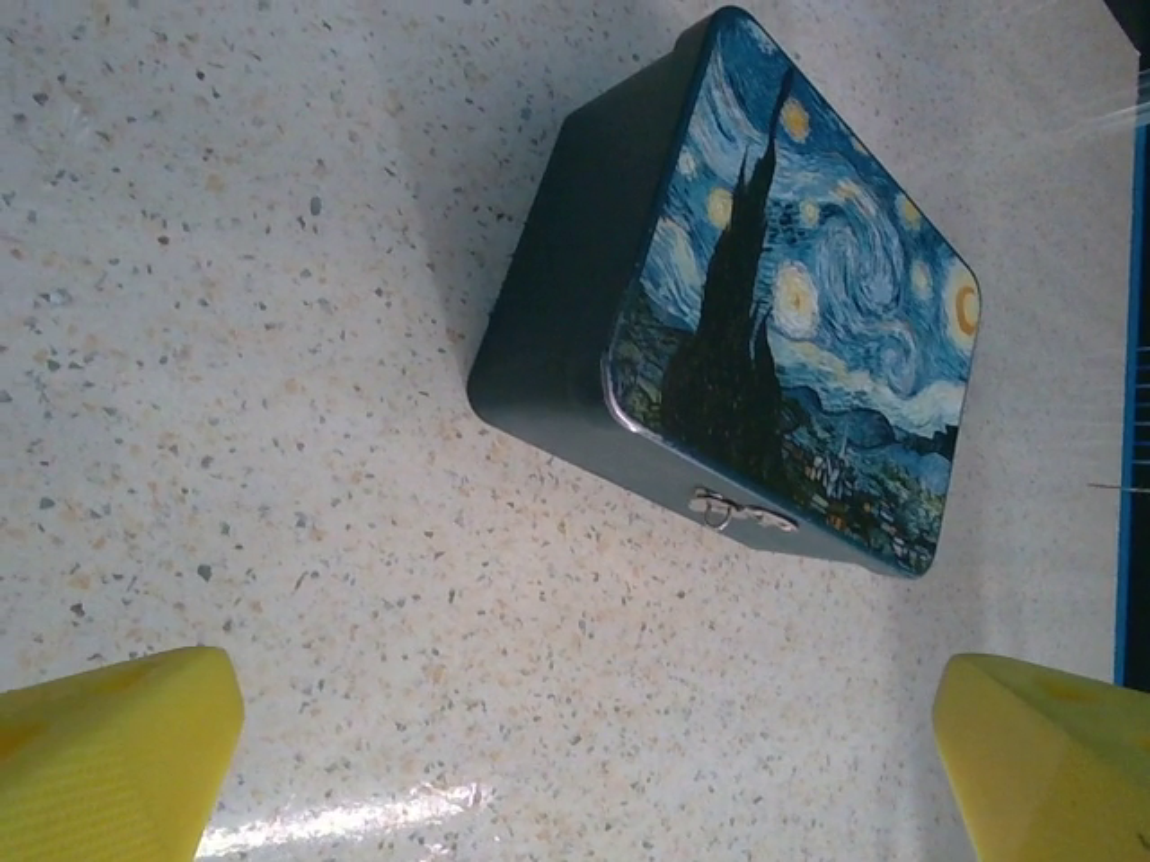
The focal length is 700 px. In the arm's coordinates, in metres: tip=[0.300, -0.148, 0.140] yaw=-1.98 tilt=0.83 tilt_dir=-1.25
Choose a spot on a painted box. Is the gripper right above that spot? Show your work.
Painted box: pixel (732, 327)
Where the gripper would land: (294, 567)
Gap right in the image ≈ 0.094 m
Gap up in the image ≈ 0.067 m
Image right, in the arm's axes = (cos(yaw), sin(yaw)) = (cos(-1.98), sin(-1.98)) = (-0.398, -0.917)
Image up, in the arm's axes = (-sin(yaw), cos(yaw)) = (0.917, -0.398)
Move = gap right × image right + gap up × image up = 0.094 × (-0.398, -0.917) + 0.067 × (0.917, -0.398) = (0.024, -0.113) m
Target = tip + move = (0.300, -0.148) + (0.024, -0.113) = (0.324, -0.261) m
Distance to move = √(0.024² + (-0.113)²) = 0.116 m
Lined up (within 0.02 m)? 0.116 ≥ 0.02, so no
